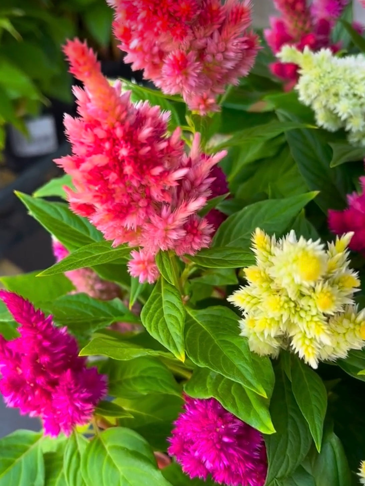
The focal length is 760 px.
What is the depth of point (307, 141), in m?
0.45
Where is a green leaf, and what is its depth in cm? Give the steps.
Location: (260, 219)
Endpoints: (198, 254), (316, 195)
Apparent size = √((316 - 198)² + (254 - 195)²) = 132 px
Real size ≈ 6.6 cm
Distance = focal length · real size / apparent size = 760 · 6.6 / 132 = 38.0 cm
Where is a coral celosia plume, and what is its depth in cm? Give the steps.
Location: (133, 170)
Endpoints: (65, 45), (180, 254)
Apparent size = √((180 - 65)² + (254 - 45)²) = 239 px
Real size ≈ 9.5 cm
Distance = focal length · real size / apparent size = 760 · 9.5 / 239 = 30.2 cm
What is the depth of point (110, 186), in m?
0.30
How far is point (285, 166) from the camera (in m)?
0.47
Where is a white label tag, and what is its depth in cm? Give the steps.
Location: (35, 138)
Endpoints: (12, 148), (55, 128)
Apparent size = √((55 - 12)² + (148 - 128)²) = 47 px
Real size ≈ 5.7 cm
Distance = focal length · real size / apparent size = 760 · 5.7 / 47 = 92.2 cm
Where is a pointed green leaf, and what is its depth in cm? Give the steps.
Location: (309, 397)
Endpoints: (296, 356), (320, 449)
Apparent size = √((320 - 296)² + (449 - 356)²) = 96 px
Real size ≈ 4.3 cm
Distance = focal length · real size / apparent size = 760 · 4.3 / 96 = 34.0 cm
